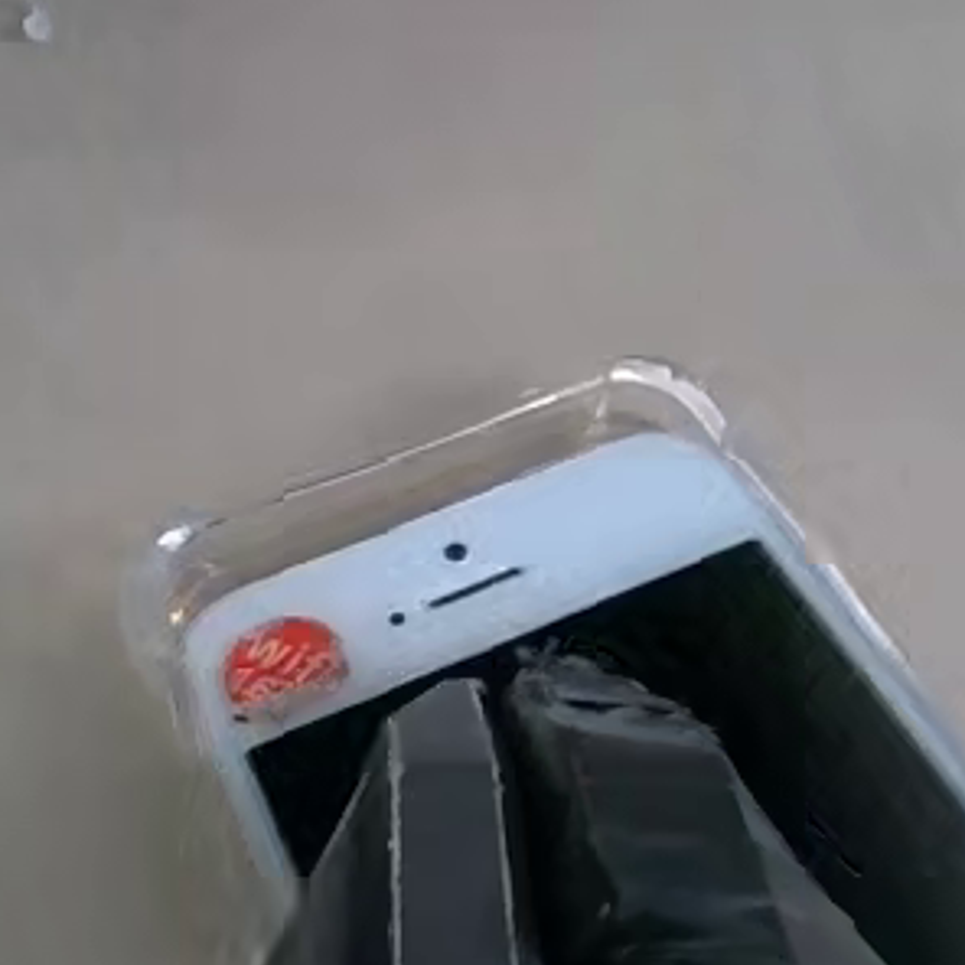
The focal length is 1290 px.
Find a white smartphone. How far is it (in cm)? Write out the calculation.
Pixel: (298, 663)
Edges: (216, 773), (671, 434)
Size in the image = √((671 − 216)² + (773 − 434)²) = 567 px
Actual size ≈ 5.0 cm
Depth = focal length × actual size / size in the image = 1290 × 5.0 / 567 = 11.4 cm
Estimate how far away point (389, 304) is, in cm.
13.7
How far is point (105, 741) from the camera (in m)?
0.12
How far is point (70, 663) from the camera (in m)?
0.12
